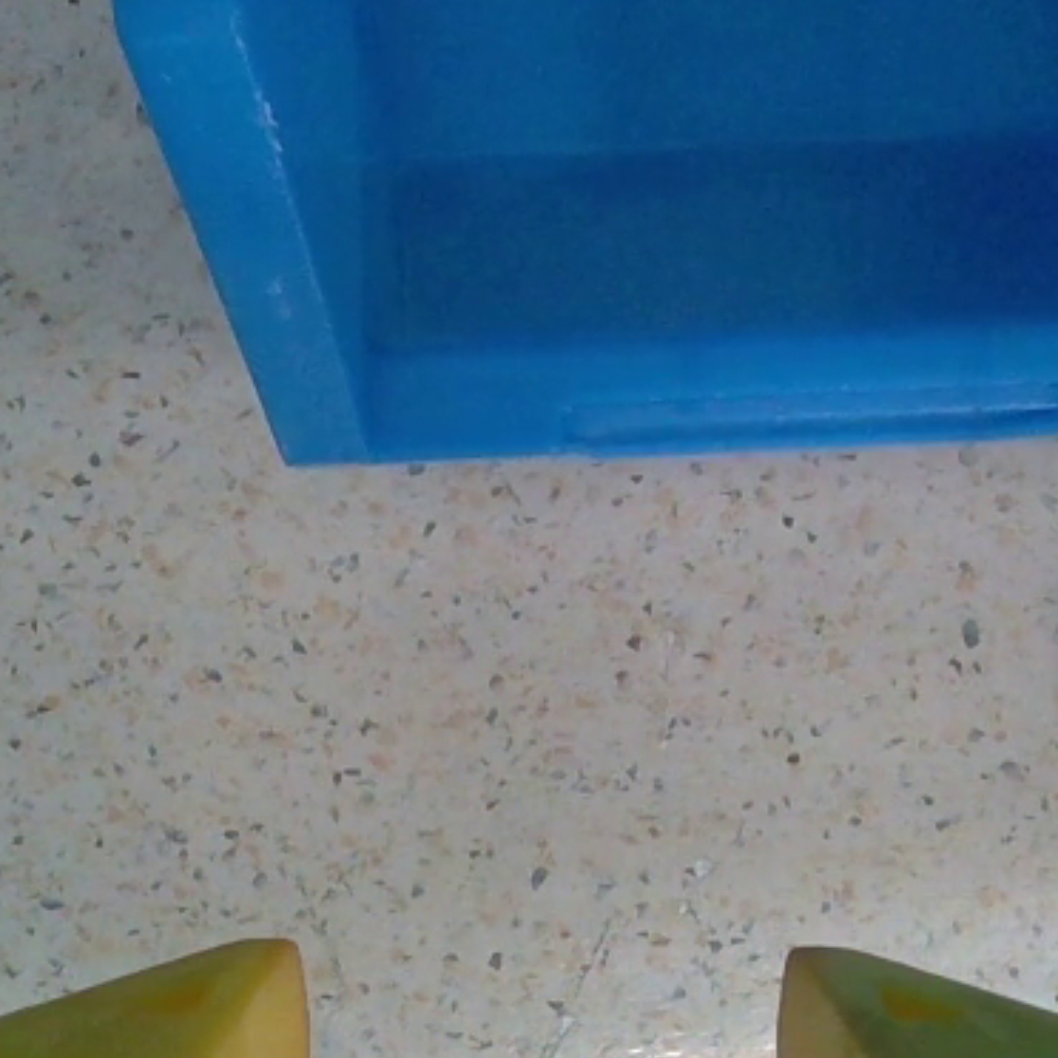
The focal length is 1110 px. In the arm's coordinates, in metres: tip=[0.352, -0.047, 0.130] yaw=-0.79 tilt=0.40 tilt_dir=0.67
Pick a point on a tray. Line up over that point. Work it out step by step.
Tray: at (223, 146)
Spot straight below the gripper: (517, 732)
Offset right in the picture ≈ -0.028 m
Offset up in the picture ≈ 0.076 m
Picture right, in the arm's axes = (cos(yaw), sin(yaw)) = (cos(-0.79), sin(-0.79)) = (0.704, -0.710)
Picture up, in the arm's axes = (-sin(yaw), cos(yaw)) = (0.710, 0.704)
Move = offset right * picture right + offset up * picture up = -0.028 * (0.704, -0.710) + 0.076 * (0.710, 0.704) = (0.034, 0.073) m
Target = tip + move = (0.352, -0.047) + (0.034, 0.073) = (0.386, 0.026) m
Distance to move = sqrt(0.034^2 + 0.073^2) = 0.081 m
Lined up to begin with (within 0.02 m)? 0.081 >= 0.02, so no
